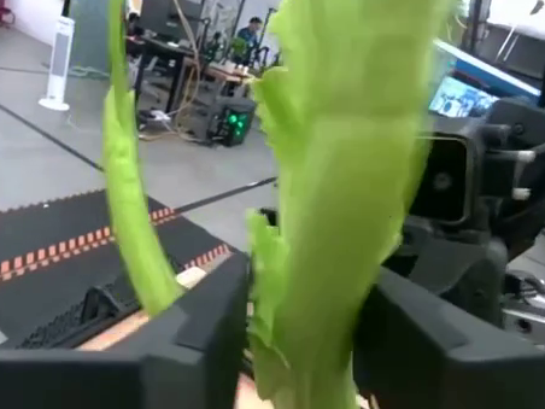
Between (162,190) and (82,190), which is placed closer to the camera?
(82,190)

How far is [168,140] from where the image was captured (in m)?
4.67

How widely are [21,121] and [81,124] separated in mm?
575

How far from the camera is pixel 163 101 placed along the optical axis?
546.3cm

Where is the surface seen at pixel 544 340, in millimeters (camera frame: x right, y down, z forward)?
(110, 55, 161)

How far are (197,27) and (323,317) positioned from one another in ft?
17.82

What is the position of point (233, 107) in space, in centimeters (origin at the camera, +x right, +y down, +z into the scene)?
(-54.9, -133.8, 540.4)

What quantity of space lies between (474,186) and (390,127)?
14.3cm

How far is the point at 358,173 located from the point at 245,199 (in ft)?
12.47

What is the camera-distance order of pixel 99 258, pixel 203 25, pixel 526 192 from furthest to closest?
pixel 203 25
pixel 99 258
pixel 526 192

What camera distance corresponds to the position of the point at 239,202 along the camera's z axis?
3.74 metres

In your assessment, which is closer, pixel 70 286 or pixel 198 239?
pixel 70 286

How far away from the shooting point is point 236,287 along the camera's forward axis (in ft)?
0.28

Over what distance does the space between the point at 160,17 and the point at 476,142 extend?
5.17 meters

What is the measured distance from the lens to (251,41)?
557.1 centimetres

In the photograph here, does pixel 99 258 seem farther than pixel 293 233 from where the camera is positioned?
Yes

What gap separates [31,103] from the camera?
13.216ft

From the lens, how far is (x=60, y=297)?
5.895 ft

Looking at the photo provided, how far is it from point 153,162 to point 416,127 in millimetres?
4014

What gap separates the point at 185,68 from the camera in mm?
5172

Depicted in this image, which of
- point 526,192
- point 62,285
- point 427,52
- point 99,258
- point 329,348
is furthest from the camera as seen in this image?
point 99,258

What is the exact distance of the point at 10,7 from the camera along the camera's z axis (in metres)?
5.58

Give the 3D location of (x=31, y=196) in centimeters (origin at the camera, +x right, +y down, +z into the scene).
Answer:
(-156.9, -5.6, 247.1)
